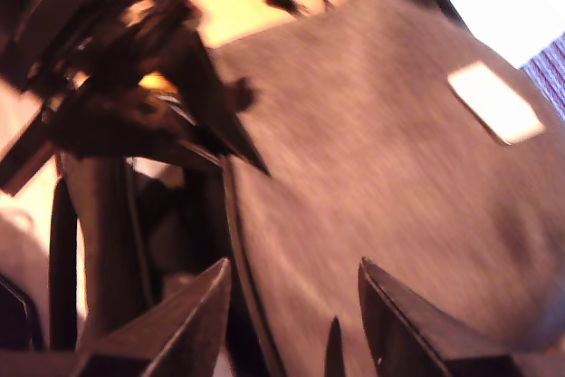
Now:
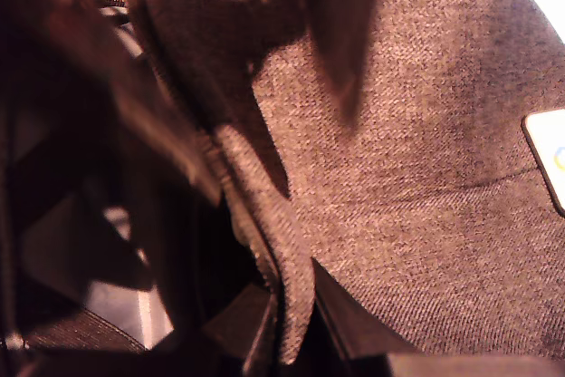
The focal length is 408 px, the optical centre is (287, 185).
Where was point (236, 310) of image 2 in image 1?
on the gripper
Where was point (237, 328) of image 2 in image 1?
on the gripper
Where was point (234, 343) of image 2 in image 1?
on the gripper
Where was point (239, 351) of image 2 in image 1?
on the gripper
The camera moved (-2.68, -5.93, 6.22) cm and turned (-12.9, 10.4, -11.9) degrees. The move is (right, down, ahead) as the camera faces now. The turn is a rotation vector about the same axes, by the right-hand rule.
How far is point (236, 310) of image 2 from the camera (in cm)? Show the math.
Match in image 1: it moves with the camera, so can't triangulate
Depth ≈ 9.5 cm
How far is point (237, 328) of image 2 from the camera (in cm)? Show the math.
Match in image 1: it moves with the camera, so can't triangulate
Depth ≈ 8.7 cm
